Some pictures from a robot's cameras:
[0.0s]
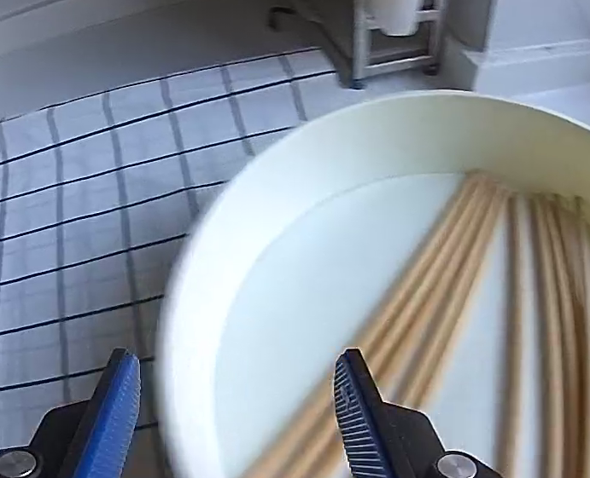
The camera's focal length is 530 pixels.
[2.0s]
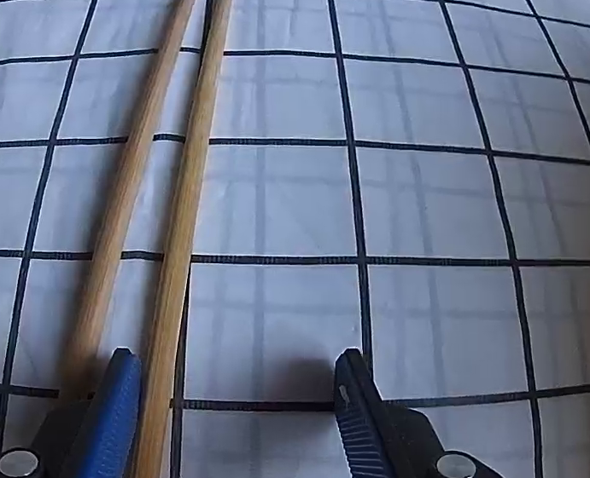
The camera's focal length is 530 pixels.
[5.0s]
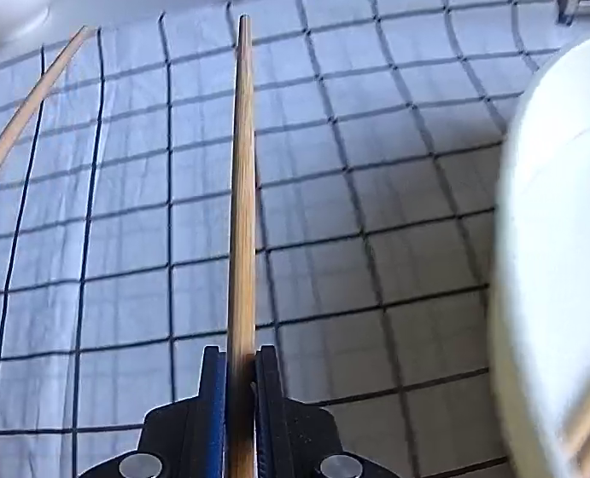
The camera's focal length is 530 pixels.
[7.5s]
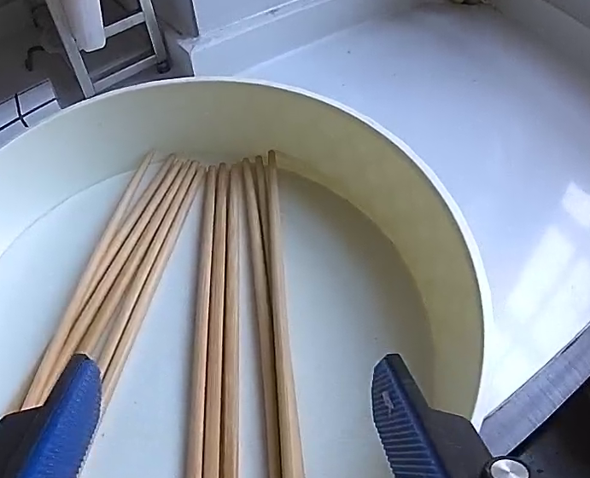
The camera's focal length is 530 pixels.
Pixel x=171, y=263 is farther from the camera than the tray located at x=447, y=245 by 0.05m.
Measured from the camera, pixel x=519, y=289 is 0.29m away.
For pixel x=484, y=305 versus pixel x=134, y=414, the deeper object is pixel x=134, y=414.
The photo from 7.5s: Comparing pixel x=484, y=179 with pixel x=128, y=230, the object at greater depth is pixel x=484, y=179.
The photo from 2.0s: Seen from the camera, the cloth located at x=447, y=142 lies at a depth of 0.16m.
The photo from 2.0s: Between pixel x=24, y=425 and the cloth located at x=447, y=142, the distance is 0.15m.
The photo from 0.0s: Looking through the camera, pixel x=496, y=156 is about 0.30m away.
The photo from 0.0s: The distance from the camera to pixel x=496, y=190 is 0.31m.
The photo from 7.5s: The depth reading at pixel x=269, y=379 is 0.24m.
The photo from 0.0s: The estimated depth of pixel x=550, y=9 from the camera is 0.36m.
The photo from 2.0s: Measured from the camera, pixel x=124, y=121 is 0.16m away.
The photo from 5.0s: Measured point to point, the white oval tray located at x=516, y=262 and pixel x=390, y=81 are 0.19m apart.
